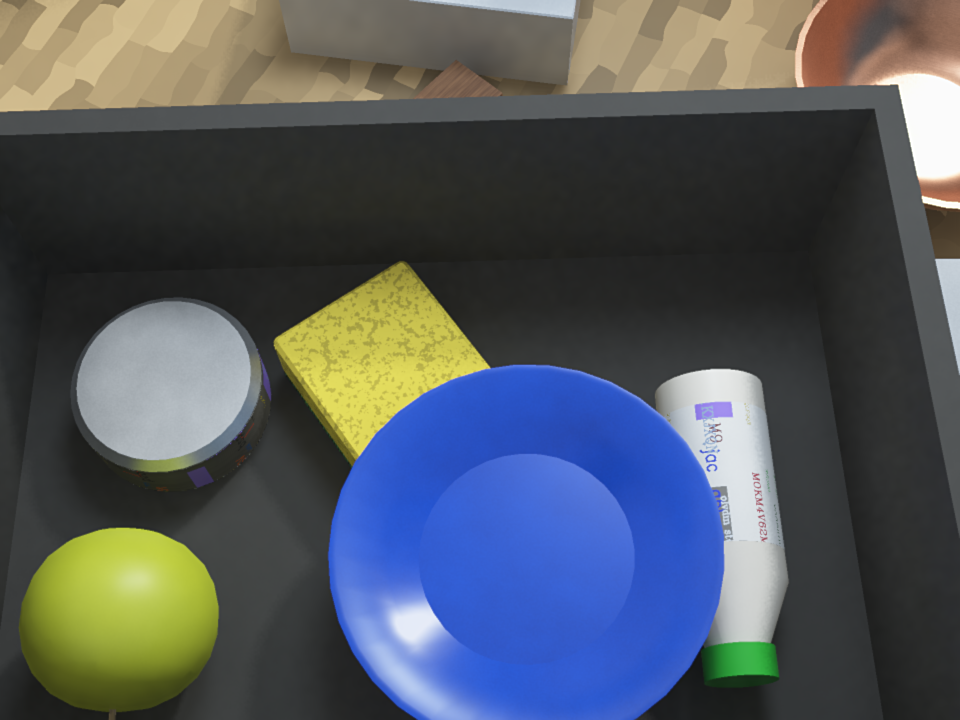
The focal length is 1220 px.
[INFO] estimated depth of the plate at pixel 526,551: 50.1 centimeters
[INFO] depth to the bottle at pixel 746,513: 50.1 centimeters
[INFO] the can at pixel 171,394 distance from viewpoint: 53.9 centimeters
